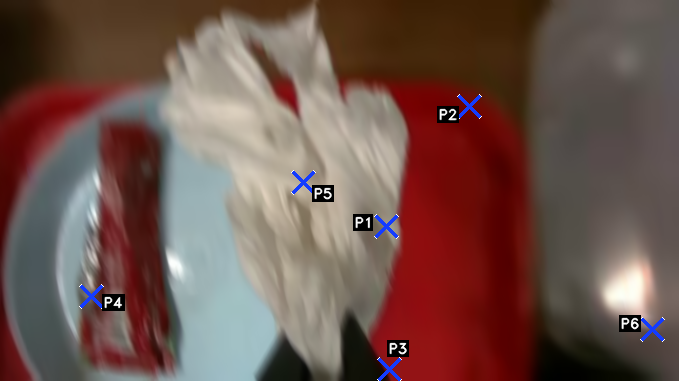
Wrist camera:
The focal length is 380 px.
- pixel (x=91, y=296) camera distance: 19.7 cm
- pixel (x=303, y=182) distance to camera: 10.3 cm
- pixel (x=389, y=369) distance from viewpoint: 19.6 cm
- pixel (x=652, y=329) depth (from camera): 18.6 cm
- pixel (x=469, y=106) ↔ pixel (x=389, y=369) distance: 14.2 cm
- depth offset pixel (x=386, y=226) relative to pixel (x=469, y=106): -9.4 cm
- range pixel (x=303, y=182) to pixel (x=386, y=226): 2.6 cm
